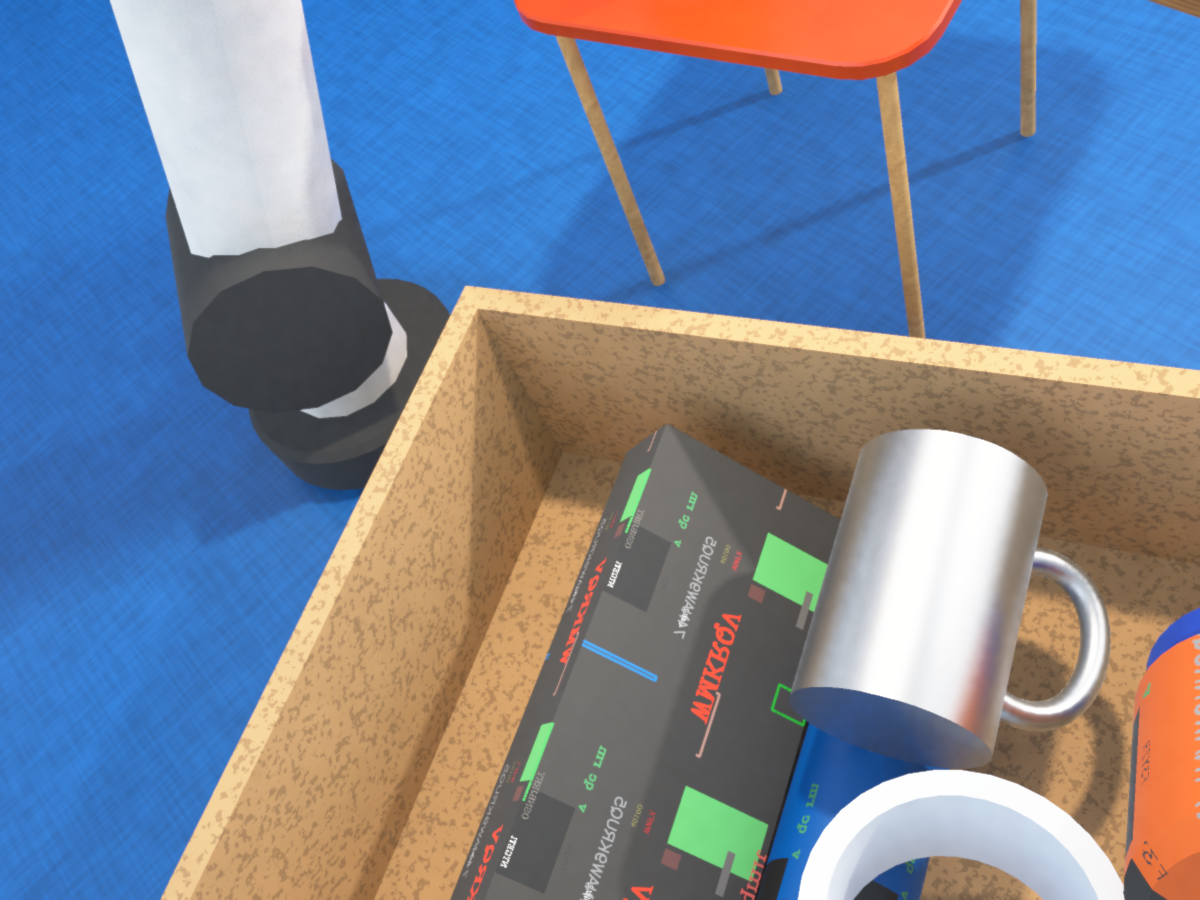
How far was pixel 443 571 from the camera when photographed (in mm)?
517

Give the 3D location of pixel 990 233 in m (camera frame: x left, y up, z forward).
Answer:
(-0.195, 0.108, 0.602)

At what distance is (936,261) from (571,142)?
0.792ft

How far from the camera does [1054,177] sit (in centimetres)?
60.9

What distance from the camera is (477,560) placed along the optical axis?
1.779 ft

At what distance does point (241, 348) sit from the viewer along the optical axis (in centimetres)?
53.8

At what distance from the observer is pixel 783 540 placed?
0.485 meters

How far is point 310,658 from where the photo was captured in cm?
44.2

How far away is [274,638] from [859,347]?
1.073ft

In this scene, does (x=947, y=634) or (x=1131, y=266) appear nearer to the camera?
(x=947, y=634)

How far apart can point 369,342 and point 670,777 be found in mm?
248

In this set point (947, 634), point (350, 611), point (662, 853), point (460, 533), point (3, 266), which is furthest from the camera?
point (3, 266)

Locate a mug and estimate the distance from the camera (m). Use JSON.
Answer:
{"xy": [938, 605], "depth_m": 0.377}

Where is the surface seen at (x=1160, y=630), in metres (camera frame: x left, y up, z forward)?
(-0.220, -0.071, 0.473)

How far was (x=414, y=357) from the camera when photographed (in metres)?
0.622

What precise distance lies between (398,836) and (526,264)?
1.055 ft

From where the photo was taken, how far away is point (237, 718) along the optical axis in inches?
22.78

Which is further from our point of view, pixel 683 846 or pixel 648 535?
pixel 648 535
